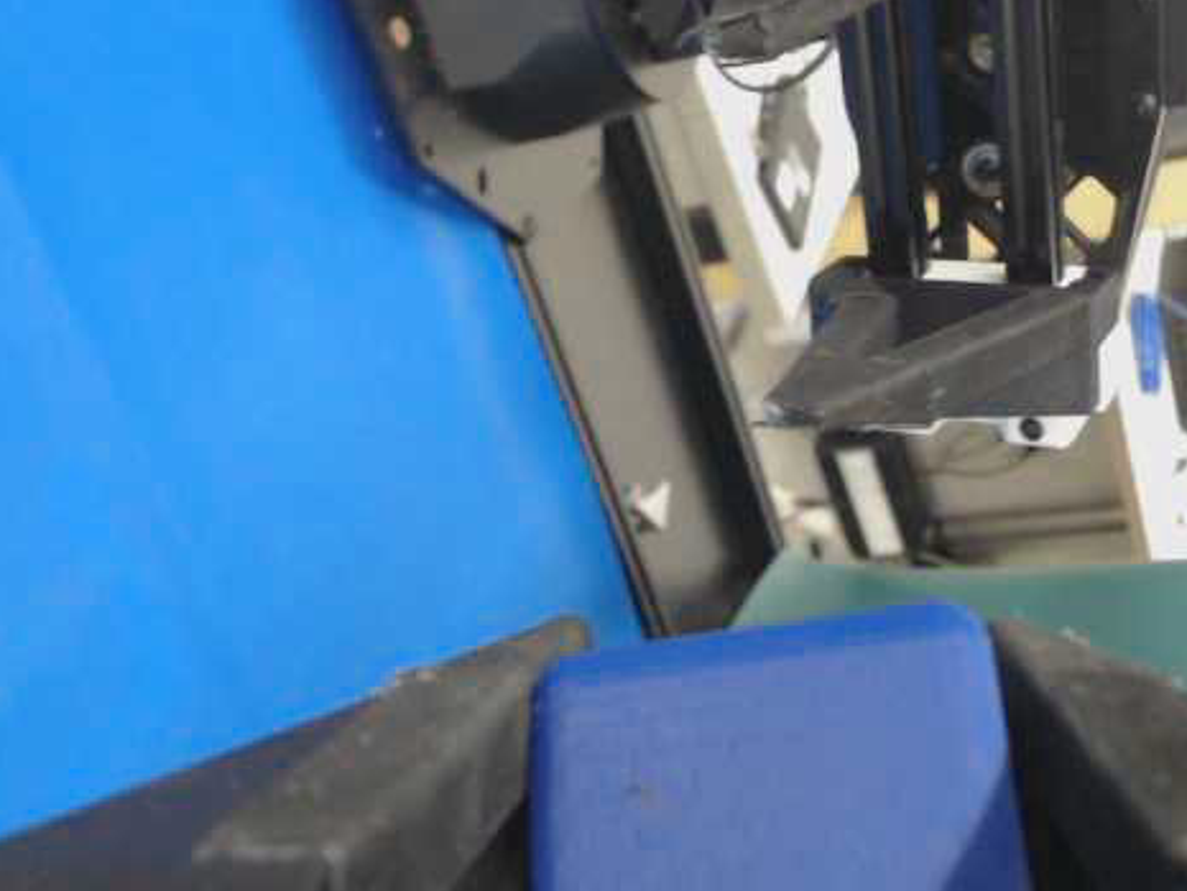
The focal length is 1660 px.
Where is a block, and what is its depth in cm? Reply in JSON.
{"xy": [787, 859], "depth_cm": 11.3}
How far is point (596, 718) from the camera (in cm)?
12.2
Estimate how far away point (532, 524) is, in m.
0.73
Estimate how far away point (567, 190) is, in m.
0.75
